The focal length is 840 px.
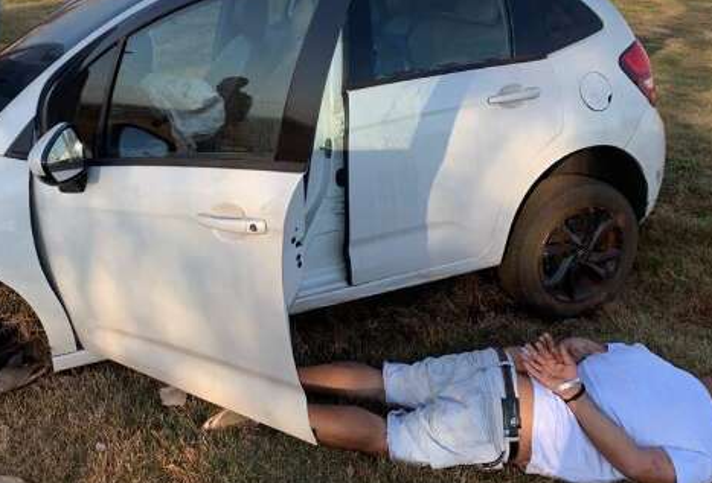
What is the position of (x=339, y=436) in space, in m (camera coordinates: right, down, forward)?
(-0.06, 0.66, 2.85)

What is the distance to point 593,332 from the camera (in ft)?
12.6

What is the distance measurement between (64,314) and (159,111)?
2.61 feet

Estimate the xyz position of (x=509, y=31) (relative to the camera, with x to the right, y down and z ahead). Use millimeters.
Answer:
(641, -878, 3572)

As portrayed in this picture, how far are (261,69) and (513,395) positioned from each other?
1372 mm

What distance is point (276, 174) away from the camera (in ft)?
8.21

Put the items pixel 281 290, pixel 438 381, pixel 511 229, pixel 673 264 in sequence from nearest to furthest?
pixel 281 290
pixel 438 381
pixel 511 229
pixel 673 264

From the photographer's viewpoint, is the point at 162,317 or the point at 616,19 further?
the point at 616,19

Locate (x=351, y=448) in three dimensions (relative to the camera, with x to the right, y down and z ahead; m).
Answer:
(-0.02, 0.71, 2.89)

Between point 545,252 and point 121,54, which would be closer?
point 121,54

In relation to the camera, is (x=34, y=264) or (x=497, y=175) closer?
(x=34, y=264)

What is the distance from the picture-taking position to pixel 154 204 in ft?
8.76

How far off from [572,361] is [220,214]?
3.99 ft

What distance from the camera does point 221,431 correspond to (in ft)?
9.88

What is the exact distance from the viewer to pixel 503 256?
381 cm

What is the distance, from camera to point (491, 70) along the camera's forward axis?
3476 mm

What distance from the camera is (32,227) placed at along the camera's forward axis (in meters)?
2.79

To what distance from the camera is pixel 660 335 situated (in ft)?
12.5

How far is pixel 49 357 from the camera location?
315 centimetres

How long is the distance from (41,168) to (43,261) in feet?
1.38

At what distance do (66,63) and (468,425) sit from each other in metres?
1.82

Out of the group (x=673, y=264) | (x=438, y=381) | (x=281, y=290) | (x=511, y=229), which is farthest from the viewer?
(x=673, y=264)

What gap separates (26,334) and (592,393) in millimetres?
2044
